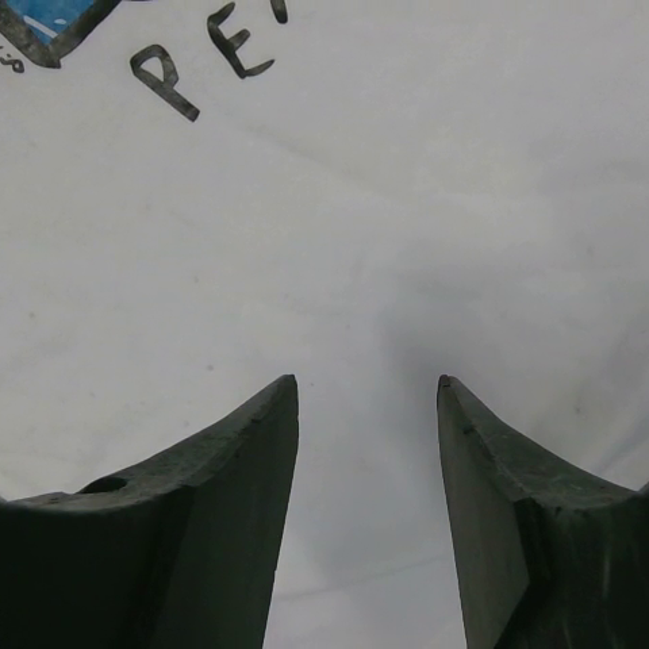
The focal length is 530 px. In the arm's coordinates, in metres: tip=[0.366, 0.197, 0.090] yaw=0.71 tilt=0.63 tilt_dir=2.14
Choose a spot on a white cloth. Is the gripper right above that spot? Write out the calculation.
White cloth: pixel (538, 202)
Going straight down, the gripper lands at: (356, 320)
Error right in the picture ≈ 0.074 m
Error up in the picture ≈ 0.048 m
Picture right, in the arm's axes = (cos(yaw), sin(yaw)) = (cos(0.71), sin(0.71)) = (0.758, 0.652)
Picture up, in the arm's axes = (-sin(yaw), cos(yaw)) = (-0.652, 0.758)
Move = error right × picture right + error up × picture up = 0.074 × (0.758, 0.652) + 0.048 × (-0.652, 0.758) = (0.025, 0.085) m
Goal = tip + move = (0.366, 0.197) + (0.025, 0.085) = (0.391, 0.282) m
Length of the move = √(0.025² + 0.085²) = 0.089 m
Lined up (within 0.02 m)? 0.089 ≥ 0.02, so no
